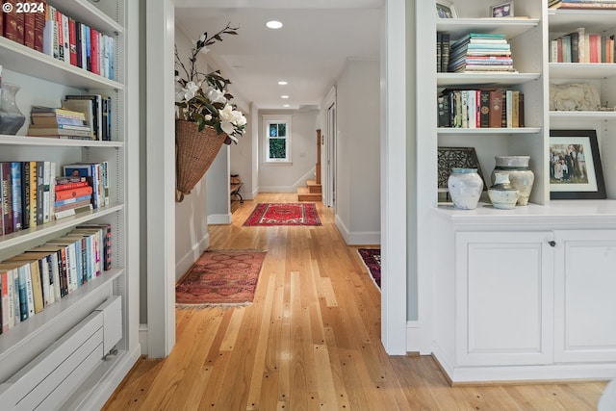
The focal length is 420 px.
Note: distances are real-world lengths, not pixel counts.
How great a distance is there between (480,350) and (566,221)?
0.74 m

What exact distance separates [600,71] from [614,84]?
21 centimetres

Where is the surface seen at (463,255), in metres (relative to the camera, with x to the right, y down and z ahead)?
(0.74, 0.24, 1.99)

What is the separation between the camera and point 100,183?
205 cm

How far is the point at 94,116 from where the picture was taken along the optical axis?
1991 millimetres

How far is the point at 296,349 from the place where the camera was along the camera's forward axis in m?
2.45

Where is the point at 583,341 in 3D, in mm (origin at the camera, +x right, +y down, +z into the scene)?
(1357, 668, 2043)

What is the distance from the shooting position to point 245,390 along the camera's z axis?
78.9 inches

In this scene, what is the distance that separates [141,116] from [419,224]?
5.42 feet

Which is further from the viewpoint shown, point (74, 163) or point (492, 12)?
point (492, 12)

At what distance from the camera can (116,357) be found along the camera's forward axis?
6.95 ft

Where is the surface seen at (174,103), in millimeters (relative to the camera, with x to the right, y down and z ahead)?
(-806, -617, 2512)

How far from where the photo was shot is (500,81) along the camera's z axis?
241 centimetres

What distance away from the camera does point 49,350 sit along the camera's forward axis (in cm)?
152

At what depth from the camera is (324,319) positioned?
2.94 metres

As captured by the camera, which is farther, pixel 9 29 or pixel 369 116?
pixel 369 116

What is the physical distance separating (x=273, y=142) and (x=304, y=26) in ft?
27.6

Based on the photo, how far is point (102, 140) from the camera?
6.67 feet

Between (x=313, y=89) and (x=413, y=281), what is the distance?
6163 millimetres

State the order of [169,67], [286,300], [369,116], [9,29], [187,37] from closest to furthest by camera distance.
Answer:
1. [9,29]
2. [169,67]
3. [286,300]
4. [187,37]
5. [369,116]

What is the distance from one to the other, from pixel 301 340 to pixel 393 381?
0.68m

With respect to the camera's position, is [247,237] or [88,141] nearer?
[88,141]

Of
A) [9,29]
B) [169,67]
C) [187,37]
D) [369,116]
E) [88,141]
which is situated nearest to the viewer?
[9,29]
